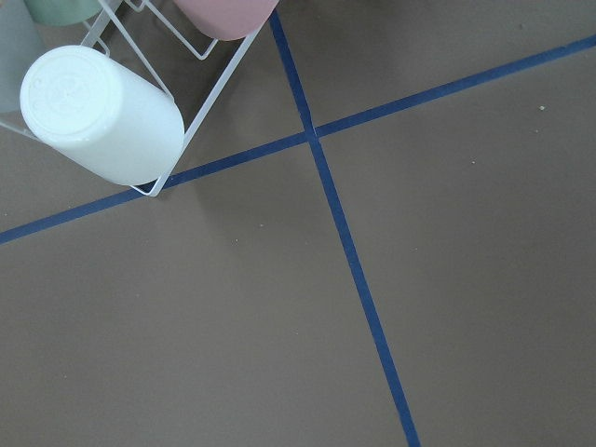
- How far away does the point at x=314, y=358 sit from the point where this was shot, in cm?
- around 37.6 centimeters
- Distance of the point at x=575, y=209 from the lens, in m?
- around 0.370 meters
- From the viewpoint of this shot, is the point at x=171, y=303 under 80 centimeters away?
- yes
